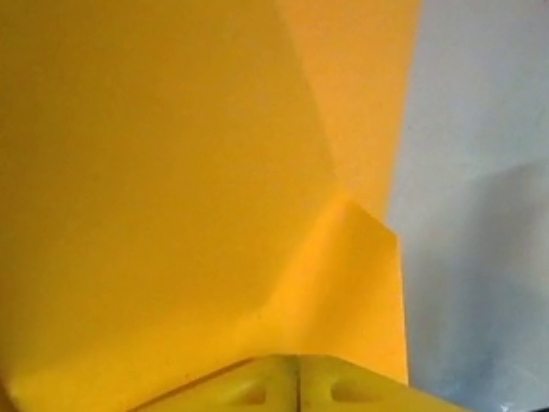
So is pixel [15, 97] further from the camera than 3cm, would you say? yep
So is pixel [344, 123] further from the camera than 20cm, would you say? nope
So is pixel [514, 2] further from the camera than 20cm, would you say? nope
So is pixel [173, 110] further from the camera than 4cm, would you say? yep
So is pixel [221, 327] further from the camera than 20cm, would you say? nope
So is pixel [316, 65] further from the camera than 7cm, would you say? yep
